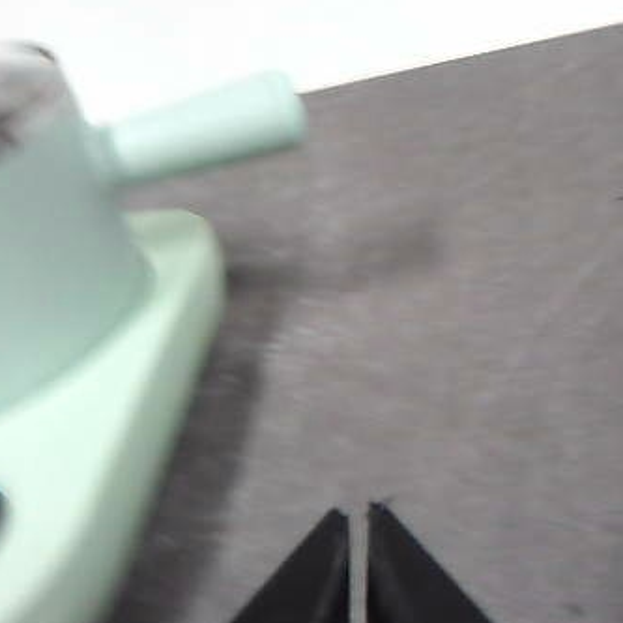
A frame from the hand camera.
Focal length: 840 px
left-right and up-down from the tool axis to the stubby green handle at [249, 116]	41 mm left, 32 mm up
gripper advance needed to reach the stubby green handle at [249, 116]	231 mm
